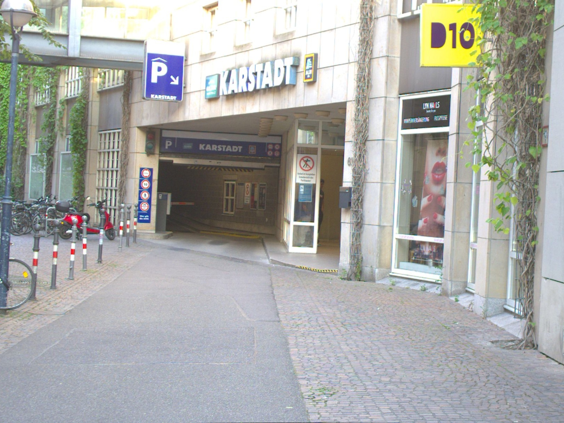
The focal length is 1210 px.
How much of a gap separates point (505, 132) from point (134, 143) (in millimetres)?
21899

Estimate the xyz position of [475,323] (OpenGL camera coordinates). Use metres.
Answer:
(2.38, -1.37, -14.84)

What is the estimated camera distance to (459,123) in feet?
61.5

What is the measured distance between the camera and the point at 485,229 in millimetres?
18098

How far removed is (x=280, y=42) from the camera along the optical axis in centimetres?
2606

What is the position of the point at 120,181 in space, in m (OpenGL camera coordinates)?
(-5.19, 0.97, -38.97)

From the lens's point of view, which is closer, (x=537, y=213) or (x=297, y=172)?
(x=537, y=213)

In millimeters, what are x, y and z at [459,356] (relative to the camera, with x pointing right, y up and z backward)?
(1695, -1379, -11516)

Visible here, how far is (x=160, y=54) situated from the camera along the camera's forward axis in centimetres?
3077

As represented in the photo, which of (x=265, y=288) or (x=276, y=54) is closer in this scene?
(x=265, y=288)

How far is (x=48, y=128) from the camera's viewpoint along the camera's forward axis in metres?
50.1

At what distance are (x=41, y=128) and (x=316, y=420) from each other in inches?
1706

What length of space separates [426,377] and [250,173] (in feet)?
103

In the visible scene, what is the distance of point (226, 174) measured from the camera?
4355cm

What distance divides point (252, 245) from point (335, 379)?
915 inches

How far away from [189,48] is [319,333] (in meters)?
18.9

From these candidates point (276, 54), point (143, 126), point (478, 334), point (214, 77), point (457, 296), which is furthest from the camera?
point (143, 126)

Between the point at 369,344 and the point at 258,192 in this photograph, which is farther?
the point at 258,192

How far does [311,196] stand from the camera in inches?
1104

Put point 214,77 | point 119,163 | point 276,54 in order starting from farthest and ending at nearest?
point 119,163, point 214,77, point 276,54

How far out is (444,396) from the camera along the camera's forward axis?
9121 mm

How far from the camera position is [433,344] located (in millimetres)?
12409

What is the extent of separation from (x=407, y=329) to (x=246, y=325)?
1.86 meters
